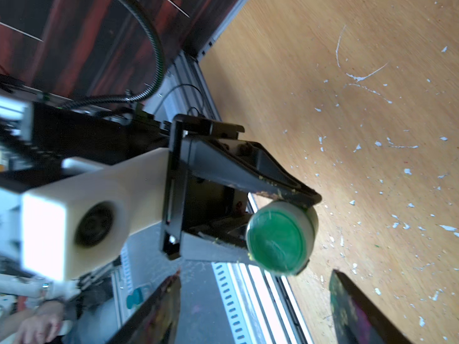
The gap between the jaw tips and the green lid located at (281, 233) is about 2.6 cm.
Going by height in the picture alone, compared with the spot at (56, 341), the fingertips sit higher.
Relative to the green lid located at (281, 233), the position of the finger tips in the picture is lower.
